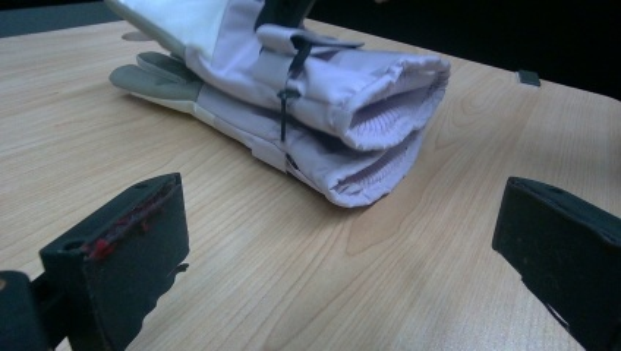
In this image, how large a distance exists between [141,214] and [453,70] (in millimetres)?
391

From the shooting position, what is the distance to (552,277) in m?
0.073

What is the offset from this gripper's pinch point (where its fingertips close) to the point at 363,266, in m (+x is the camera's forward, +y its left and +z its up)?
(0.038, -0.015, -0.037)

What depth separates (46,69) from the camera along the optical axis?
306mm

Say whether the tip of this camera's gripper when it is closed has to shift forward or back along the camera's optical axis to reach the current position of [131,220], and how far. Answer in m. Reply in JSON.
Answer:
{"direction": "back", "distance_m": 0.048}

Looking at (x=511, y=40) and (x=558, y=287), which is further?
(x=511, y=40)

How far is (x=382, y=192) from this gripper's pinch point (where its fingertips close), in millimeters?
84

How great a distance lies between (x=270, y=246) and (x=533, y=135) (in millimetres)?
243

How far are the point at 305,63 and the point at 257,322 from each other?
5.05 inches

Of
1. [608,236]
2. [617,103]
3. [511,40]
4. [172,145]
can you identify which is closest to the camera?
[608,236]

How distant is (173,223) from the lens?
7.9 cm

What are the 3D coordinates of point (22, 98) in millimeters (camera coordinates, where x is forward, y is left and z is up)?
(256, 233, 62)

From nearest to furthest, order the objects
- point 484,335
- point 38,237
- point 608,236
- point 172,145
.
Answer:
point 608,236
point 484,335
point 38,237
point 172,145

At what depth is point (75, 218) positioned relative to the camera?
16.2cm

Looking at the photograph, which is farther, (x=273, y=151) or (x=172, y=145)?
(x=172, y=145)

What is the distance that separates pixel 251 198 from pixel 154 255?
0.366ft

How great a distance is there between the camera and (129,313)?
0.064m

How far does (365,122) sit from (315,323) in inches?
3.93

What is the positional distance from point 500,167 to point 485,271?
101 mm

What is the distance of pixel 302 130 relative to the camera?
18.1cm

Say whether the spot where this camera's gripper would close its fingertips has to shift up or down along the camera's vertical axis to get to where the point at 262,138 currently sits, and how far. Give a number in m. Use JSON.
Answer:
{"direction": "up", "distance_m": 0.029}

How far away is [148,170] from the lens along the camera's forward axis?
0.197 metres

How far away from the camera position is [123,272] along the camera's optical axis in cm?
6.2

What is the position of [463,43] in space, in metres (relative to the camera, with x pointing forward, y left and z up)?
(0.439, -0.216, 0.184)

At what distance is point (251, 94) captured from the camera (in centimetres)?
19.2

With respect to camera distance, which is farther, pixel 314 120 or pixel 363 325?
pixel 314 120

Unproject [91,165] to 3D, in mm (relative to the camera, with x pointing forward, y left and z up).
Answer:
(196, 135, 6)
